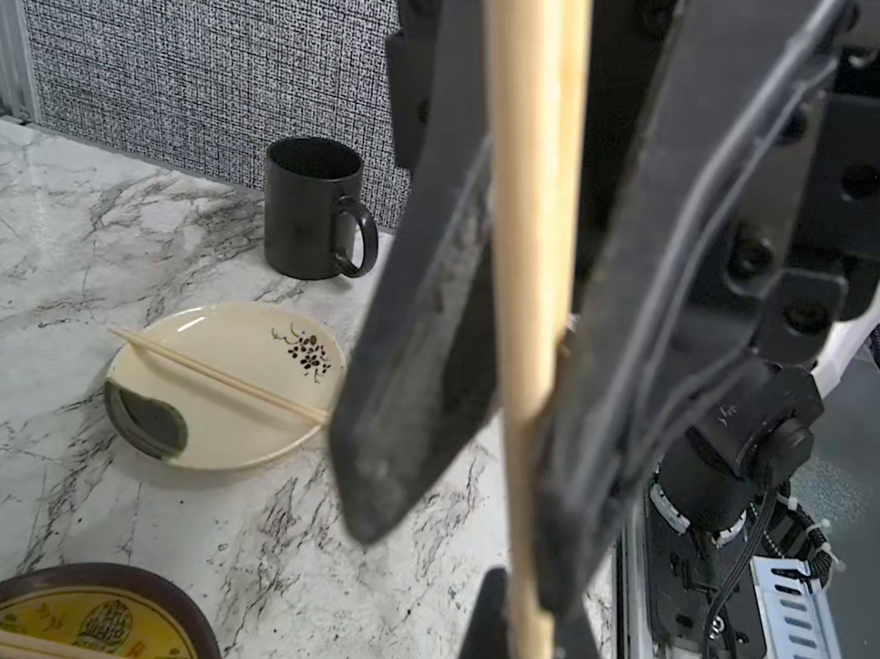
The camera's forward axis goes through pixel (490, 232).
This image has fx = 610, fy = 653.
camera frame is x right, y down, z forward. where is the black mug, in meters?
[-0.165, -0.030, 0.505]

